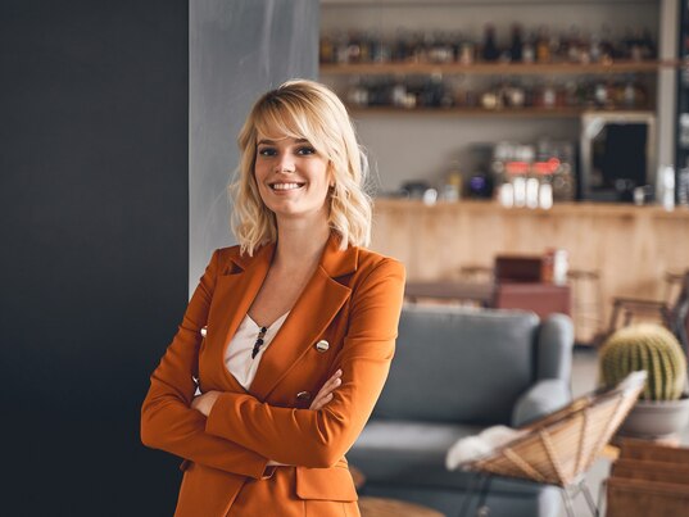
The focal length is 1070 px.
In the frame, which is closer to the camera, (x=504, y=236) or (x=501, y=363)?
(x=501, y=363)

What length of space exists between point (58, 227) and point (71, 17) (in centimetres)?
45

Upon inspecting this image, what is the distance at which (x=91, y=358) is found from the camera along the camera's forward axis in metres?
2.36

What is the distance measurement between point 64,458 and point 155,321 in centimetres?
39

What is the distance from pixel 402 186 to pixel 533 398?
6.87 metres

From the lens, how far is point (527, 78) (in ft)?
36.5

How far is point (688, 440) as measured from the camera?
6.12 metres

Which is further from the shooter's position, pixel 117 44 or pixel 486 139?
pixel 486 139

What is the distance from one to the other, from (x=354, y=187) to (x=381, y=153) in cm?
966

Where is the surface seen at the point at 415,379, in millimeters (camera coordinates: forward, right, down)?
(5014, 329, 563)

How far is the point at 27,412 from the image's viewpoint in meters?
2.40

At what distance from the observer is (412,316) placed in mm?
5135

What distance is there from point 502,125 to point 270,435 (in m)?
9.75

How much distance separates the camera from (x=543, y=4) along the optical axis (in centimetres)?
1093

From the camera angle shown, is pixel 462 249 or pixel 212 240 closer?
pixel 212 240

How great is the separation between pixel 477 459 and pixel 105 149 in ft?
7.20

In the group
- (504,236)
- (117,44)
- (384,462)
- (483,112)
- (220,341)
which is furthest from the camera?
(483,112)

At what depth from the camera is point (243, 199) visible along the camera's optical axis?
2067 mm

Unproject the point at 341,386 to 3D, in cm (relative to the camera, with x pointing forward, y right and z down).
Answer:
(180, 0, 22)

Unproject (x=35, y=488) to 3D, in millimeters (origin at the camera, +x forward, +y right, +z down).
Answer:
(2426, -700, 520)

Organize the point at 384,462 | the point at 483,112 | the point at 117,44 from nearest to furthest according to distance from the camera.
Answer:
the point at 117,44 → the point at 384,462 → the point at 483,112

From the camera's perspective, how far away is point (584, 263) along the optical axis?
8.73 metres

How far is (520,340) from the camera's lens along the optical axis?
4954 mm
